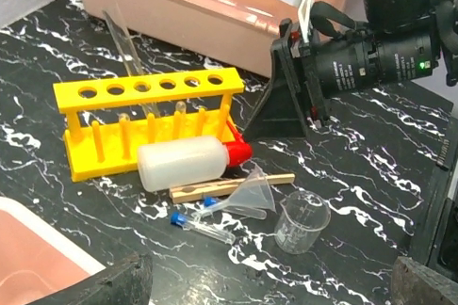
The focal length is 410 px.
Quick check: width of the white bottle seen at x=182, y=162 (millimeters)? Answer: 57
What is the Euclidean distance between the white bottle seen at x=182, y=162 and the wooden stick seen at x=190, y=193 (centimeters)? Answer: 4.4
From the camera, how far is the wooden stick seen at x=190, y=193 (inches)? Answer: 20.8
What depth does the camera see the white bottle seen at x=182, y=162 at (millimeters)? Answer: 507
